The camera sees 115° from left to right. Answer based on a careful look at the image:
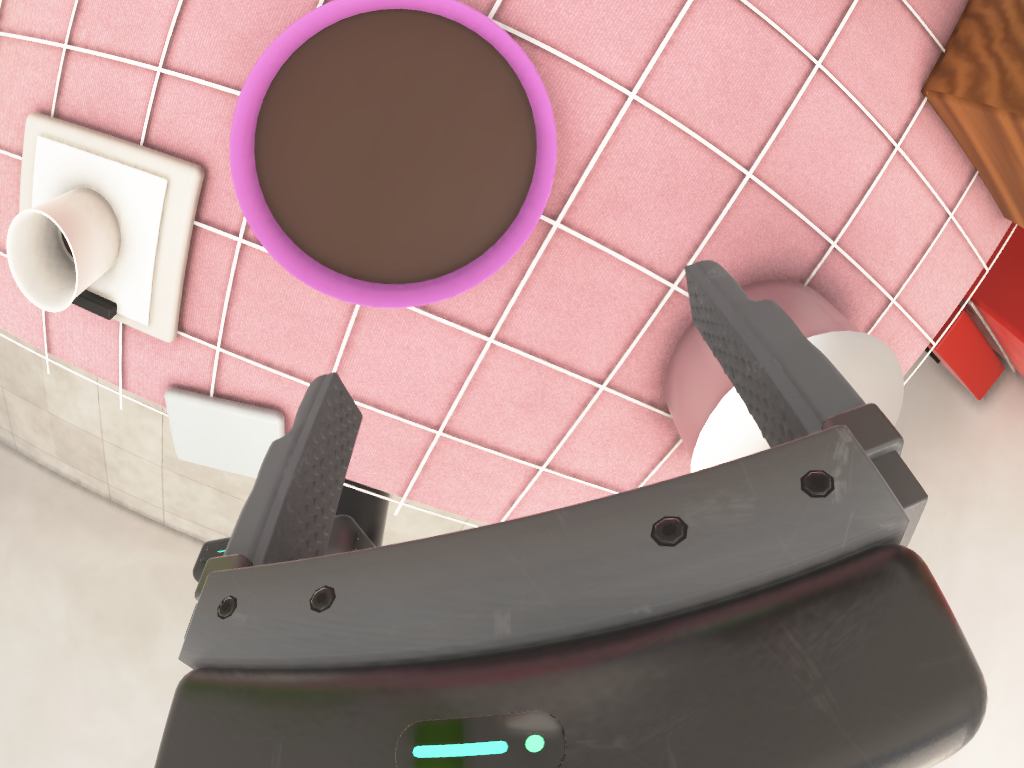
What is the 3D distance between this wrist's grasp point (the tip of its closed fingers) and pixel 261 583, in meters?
0.101

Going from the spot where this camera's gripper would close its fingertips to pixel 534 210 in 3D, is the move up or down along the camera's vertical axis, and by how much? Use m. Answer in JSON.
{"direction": "up", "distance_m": 0.140}

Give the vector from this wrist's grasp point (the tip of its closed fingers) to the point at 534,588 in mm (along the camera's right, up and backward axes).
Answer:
(3, -37, 94)

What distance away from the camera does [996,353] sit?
3.104ft

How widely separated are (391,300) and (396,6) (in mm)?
270

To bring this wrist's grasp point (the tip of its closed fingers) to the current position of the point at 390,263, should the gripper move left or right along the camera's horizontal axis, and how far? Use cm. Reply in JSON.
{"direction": "left", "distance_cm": 11.6}

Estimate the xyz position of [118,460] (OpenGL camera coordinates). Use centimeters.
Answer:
(-161.9, -31.5, -165.7)

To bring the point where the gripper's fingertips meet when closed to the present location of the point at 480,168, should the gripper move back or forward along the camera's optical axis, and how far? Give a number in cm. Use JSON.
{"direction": "forward", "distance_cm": 27.1}

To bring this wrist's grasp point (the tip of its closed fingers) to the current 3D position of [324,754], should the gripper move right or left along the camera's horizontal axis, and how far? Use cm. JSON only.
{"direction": "left", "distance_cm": 2.2}

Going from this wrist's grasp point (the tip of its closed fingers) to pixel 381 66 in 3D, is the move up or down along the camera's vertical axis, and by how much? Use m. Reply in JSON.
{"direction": "up", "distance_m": 0.257}

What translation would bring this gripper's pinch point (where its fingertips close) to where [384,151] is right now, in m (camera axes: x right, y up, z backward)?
(-0.112, 0.193, -0.256)

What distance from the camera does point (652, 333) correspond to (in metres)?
0.578

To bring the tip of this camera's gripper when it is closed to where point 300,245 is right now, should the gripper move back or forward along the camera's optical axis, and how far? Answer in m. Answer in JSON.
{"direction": "forward", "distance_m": 0.301}

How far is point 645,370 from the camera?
60.8 cm

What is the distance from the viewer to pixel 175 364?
57.1cm

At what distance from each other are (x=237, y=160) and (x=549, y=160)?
0.278m

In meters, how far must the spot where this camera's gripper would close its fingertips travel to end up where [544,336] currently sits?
0.425

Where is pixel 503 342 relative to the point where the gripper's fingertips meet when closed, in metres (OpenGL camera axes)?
(-0.009, 0.035, -0.423)

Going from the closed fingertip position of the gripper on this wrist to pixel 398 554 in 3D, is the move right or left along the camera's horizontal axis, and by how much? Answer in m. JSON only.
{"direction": "left", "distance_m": 0.016}

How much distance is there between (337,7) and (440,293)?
10.90 inches
